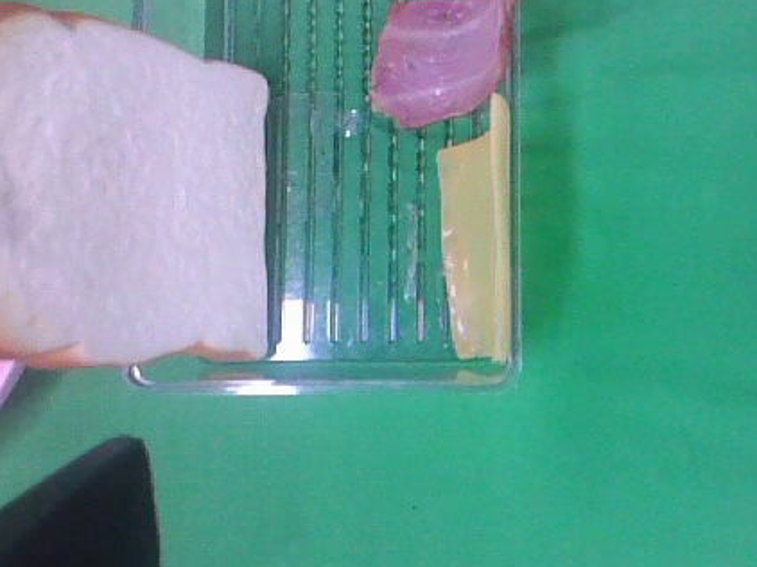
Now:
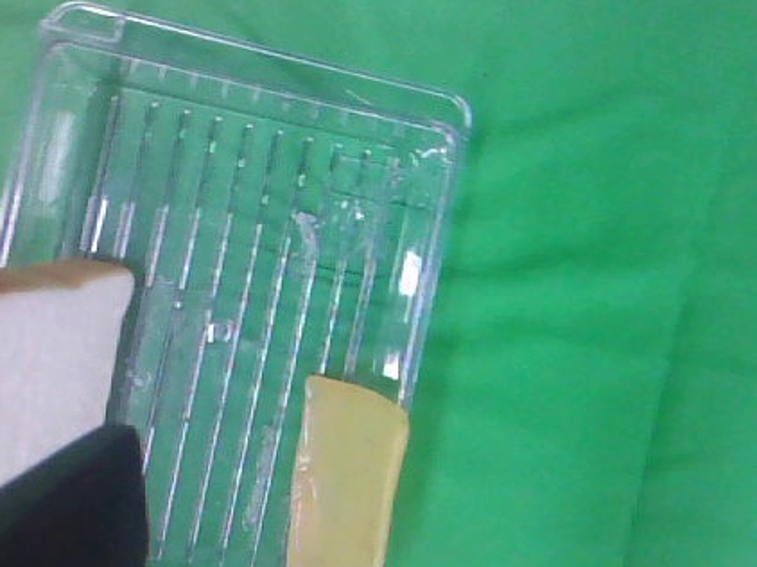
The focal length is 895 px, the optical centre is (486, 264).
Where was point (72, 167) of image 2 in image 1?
[205, 5]
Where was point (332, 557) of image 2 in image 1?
[486, 302]
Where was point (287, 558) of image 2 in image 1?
[452, 327]
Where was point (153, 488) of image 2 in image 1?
[320, 277]
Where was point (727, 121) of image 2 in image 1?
out of view
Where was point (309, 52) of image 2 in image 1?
out of view
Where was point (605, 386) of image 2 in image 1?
[742, 114]
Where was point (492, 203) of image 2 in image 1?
out of view
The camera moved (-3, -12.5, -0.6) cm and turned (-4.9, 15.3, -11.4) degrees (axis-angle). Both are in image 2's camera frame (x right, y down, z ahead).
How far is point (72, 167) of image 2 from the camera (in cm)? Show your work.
Same point in image 1: (205, 5)
Lens distortion: small
Without the rotation = (205, 5) rotated by (4.9, -15.3, 11.4) degrees = (-25, -205)
Parallax in y = -205 - 167 = -372 px
Pixels from centre = -205 - 264 = -469 px
Depth = (focal length * move down - pixels from centre * move ahead) / parallax = (895 * (-12.5) - (-469) * (-0.6)) / (-372) = (-11187.5 - 281.4) / (-372) = -11468.9 / (-372) = 30.8 cm
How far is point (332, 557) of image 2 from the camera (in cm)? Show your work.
Same point in image 1: (486, 302)
Lens distortion: small
Without the rotation = (486, 302) rotated by (4.9, -15.3, 11.4) degrees = (242, 200)
Parallax in y = 200 - 557 = -357 px
Pixels from centre = 200 - 264 = -64 px
Depth = (focal length * move down - pixels from centre * move ahead) / parallax = (895 * (-12.5) - (-64) * (-0.6)) / (-357) = (-11187.5 - 38.4) / (-357) = -11225.9 / (-357) = 31.4 cm
